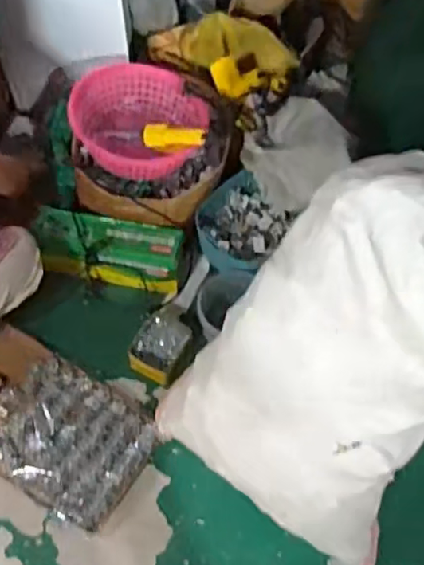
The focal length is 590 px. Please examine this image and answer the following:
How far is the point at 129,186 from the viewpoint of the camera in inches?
58.13

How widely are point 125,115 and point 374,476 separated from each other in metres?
1.04

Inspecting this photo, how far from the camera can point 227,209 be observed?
63.03 inches

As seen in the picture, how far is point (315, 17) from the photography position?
1.88 meters

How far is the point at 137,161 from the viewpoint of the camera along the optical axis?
1.47 meters

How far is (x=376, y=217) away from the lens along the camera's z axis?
0.98 m

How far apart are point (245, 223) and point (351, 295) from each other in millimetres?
589

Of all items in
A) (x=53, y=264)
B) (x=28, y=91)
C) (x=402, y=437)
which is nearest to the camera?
(x=402, y=437)

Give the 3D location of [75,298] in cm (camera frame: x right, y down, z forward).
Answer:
(-34.7, 5.1, 151.1)

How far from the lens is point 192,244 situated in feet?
5.14

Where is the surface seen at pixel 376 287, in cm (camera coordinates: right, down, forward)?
(27.4, 1.6, 100.4)

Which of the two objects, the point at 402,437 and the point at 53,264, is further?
the point at 53,264

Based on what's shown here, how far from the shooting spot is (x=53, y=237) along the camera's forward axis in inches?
57.10

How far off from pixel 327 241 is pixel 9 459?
87.3cm

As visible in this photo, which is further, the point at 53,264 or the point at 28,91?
the point at 28,91

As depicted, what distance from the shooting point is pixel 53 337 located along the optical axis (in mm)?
1495

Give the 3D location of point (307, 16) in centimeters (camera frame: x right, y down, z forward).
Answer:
(26.9, -72.1, 188.8)

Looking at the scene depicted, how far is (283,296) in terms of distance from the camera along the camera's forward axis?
111.8cm

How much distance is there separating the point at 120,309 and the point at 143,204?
0.27 metres

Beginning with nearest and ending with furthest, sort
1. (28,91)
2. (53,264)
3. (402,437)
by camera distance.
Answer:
(402,437)
(53,264)
(28,91)

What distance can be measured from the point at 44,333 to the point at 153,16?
3.084ft

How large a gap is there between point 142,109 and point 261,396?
2.651ft
